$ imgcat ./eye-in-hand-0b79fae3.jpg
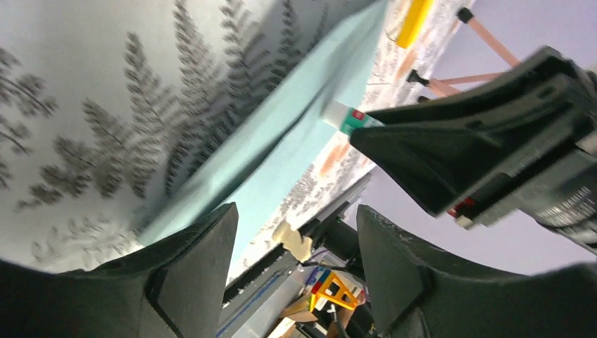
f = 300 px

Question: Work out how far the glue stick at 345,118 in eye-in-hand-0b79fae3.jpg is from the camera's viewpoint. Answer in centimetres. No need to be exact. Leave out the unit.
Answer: 21

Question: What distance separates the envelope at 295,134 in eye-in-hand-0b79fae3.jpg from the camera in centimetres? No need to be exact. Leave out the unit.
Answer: 20

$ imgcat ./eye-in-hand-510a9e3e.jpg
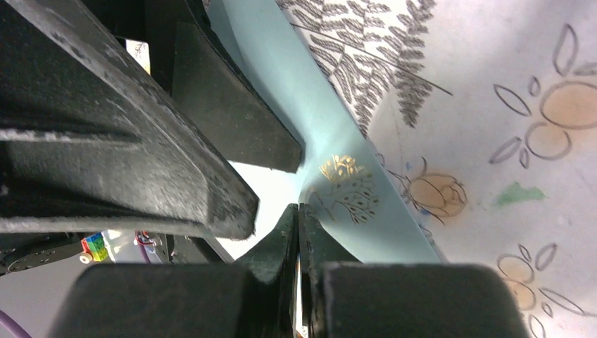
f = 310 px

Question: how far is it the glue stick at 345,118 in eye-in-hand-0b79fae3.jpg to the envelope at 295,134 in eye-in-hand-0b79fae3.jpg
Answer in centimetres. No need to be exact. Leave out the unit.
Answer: 4

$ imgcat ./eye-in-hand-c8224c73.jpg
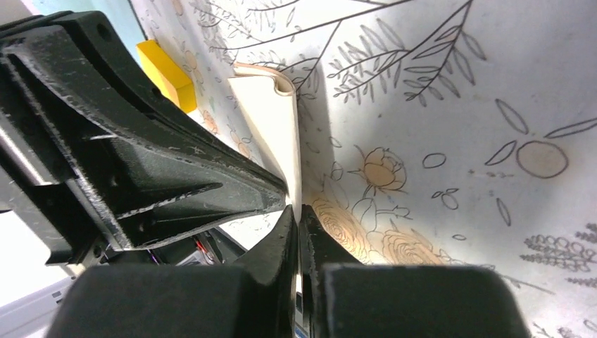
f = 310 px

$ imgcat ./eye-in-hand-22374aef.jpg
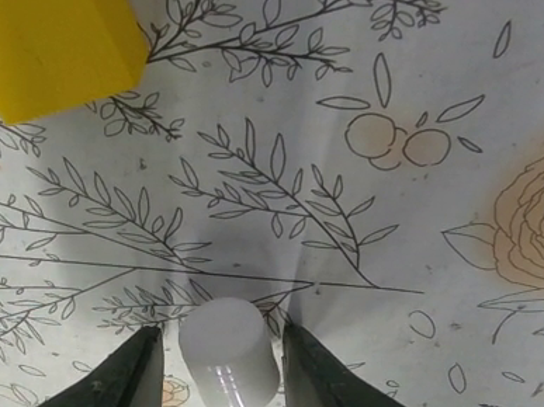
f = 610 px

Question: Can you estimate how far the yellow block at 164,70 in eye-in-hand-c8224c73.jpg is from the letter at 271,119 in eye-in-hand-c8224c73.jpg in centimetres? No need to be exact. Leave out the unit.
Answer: 10

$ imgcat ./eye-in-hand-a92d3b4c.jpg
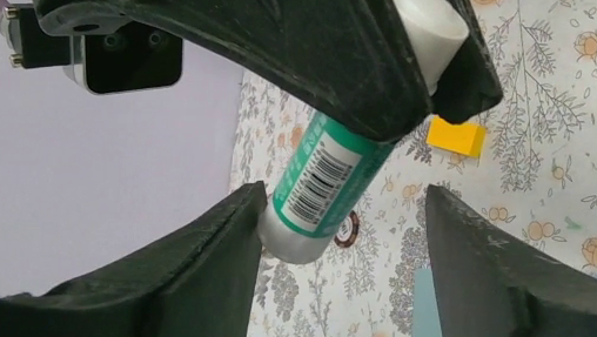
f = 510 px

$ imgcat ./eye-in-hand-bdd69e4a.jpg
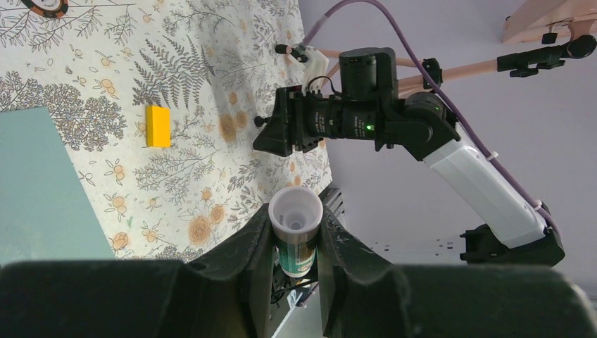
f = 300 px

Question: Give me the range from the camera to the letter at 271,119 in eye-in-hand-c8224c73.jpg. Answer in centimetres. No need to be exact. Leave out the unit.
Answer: 13

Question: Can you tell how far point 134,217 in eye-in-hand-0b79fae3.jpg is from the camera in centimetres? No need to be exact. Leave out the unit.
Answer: 12

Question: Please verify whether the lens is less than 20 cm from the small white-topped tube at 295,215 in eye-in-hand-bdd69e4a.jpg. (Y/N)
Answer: Y

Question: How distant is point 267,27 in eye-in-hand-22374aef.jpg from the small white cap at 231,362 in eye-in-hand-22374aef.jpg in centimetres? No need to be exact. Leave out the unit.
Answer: 7

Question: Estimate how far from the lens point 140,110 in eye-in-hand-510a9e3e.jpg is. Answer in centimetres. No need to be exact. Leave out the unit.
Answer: 7

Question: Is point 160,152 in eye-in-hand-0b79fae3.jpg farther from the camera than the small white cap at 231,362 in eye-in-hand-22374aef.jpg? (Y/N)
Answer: N

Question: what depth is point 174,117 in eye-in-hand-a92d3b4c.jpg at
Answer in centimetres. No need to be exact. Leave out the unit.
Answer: 74

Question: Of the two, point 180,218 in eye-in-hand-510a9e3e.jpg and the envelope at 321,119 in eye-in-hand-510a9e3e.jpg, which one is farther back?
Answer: envelope at 321,119 in eye-in-hand-510a9e3e.jpg

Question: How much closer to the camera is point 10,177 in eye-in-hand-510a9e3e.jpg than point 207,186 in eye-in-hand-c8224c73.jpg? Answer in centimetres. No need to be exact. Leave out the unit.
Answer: 7

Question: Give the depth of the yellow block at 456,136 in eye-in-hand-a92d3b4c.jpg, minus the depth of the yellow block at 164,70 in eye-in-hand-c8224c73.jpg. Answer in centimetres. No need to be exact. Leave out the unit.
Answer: 20

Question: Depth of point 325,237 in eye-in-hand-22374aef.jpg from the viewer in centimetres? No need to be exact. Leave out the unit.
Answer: 13

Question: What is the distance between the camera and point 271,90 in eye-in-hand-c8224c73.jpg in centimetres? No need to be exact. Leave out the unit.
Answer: 12

